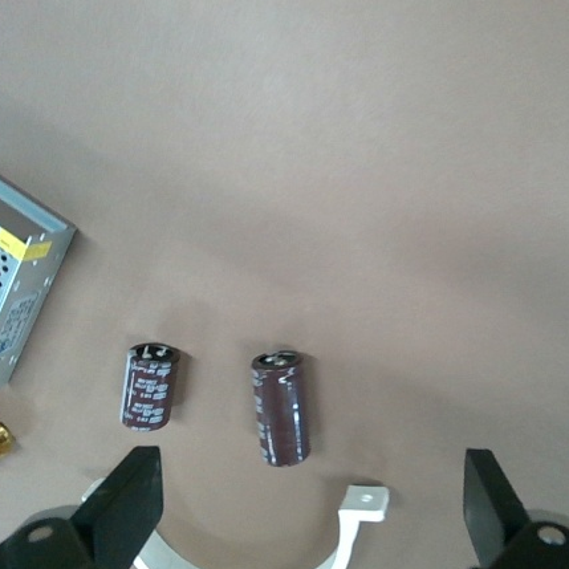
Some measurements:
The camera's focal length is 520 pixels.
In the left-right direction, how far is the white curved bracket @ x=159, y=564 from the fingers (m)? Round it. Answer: Left 0.12 m.
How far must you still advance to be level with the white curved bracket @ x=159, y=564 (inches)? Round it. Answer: ~7 in.
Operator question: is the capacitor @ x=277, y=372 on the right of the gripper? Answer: No.
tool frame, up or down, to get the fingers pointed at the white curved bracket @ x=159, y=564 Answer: Down.
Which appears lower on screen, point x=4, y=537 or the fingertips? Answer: Point x=4, y=537.
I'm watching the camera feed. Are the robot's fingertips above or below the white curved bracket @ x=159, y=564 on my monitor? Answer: Above.
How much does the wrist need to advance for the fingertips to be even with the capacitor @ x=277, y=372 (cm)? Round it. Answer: ~13 cm.
